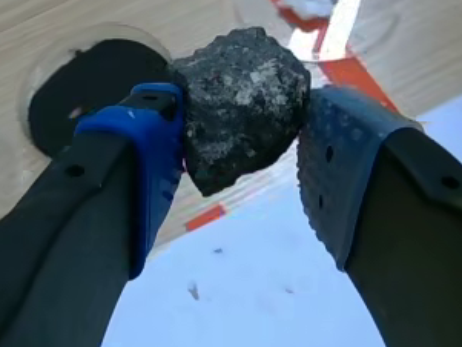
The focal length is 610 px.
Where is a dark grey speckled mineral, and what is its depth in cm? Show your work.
Location: (243, 105)
Endpoints: (185, 131), (306, 67)
Size in the image = √((306 − 185)² + (131 − 67)²) = 137 px
Physical size ≈ 3.0 cm
Depth = focal length × physical size ÷ size in the image = 610 × 3.0 ÷ 137 = 13.4 cm
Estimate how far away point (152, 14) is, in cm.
36.4
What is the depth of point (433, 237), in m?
0.088
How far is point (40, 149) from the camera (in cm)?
32.7
